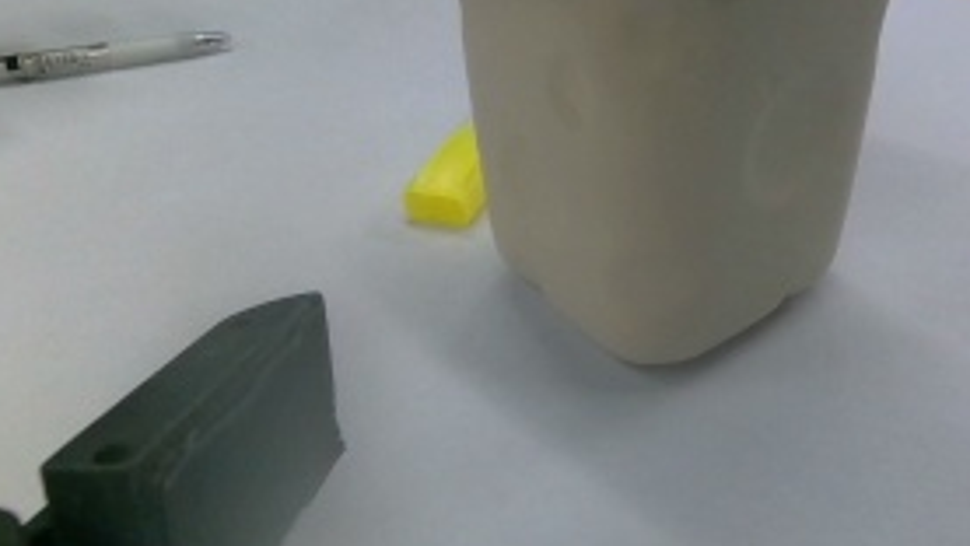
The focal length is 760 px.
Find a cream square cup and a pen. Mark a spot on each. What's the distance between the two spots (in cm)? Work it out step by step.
Cream square cup: at (667, 103), depth: about 14.2 cm
Pen: at (43, 64), depth: about 36.0 cm
Gap in the image plane: about 28.5 cm
Depth gap = 36.0 - 14.2 = 21.8 cm
Distance = sqrt(gap in the image plane^2 + depth gap^2) = sqrt(28.5^2 + 21.8^2) = 35.9 cm
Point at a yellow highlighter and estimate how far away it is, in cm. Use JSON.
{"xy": [453, 180], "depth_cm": 24.7}
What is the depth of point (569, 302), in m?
0.194
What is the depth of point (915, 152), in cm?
27.5
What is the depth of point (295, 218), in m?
0.258
